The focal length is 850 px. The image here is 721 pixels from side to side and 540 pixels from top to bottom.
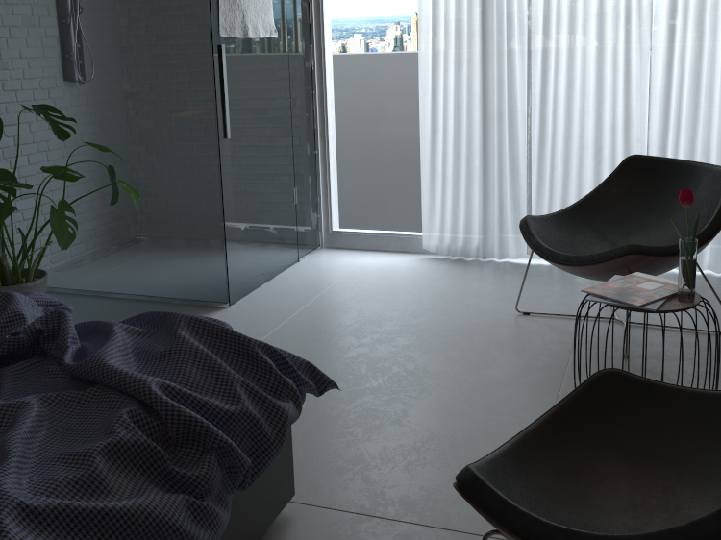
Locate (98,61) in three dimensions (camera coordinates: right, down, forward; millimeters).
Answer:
(-1285, -1019, 4073)

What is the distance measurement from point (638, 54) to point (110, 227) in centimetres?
284

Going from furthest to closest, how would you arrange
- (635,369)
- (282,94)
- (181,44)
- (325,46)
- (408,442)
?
(325,46) > (282,94) > (181,44) > (635,369) > (408,442)

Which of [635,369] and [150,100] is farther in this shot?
[150,100]

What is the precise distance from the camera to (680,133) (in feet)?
14.2

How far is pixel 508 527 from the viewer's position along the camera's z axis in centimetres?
159

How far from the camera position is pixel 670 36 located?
4.16 meters

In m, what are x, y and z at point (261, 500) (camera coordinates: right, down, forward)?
(-0.26, 0.59, 2.24)

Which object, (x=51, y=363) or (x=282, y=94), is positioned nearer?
(x=51, y=363)

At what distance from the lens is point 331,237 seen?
5231 mm

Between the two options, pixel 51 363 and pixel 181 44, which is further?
pixel 181 44

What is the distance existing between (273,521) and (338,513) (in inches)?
7.7

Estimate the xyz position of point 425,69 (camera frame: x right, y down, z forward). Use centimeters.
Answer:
(36, -112, 469)

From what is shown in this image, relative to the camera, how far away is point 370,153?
5.06m

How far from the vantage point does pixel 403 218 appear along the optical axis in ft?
16.7

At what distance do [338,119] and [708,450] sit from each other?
11.4ft

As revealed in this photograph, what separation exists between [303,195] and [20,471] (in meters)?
3.51

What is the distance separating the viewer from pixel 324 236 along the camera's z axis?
525 cm

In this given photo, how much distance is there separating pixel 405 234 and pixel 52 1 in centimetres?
233

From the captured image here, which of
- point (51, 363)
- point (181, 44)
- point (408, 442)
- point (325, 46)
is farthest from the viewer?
point (325, 46)

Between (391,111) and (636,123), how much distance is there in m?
1.37

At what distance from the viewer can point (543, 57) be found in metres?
4.39

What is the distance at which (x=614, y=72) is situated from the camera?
4.33 meters
